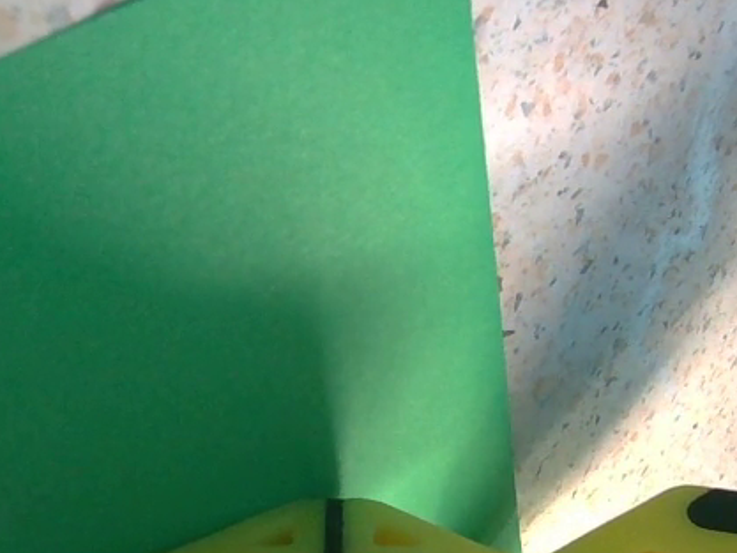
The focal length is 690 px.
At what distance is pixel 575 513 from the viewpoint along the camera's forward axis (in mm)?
159

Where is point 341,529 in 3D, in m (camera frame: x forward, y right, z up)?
(0.078, -0.003, -0.029)

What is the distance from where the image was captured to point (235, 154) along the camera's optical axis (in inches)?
2.47

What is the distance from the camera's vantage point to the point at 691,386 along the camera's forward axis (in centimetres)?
18.0

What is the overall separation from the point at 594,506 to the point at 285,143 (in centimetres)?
13.4

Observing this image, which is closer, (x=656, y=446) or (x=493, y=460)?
(x=493, y=460)

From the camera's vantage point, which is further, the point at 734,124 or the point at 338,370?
the point at 734,124

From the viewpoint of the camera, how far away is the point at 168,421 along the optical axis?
0.069 m

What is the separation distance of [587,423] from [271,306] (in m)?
0.094

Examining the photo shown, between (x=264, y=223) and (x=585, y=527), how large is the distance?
0.439 feet

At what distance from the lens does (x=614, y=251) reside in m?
0.122

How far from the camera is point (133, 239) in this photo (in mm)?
59

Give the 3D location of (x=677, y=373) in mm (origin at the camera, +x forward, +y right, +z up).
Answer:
(169, 74, -23)

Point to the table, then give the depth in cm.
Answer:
(642, 124), 11.3 cm

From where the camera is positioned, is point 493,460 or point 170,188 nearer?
point 170,188

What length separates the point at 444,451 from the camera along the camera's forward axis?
10.5 centimetres

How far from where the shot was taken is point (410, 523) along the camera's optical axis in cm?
8.0

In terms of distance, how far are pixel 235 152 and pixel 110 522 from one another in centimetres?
3.9
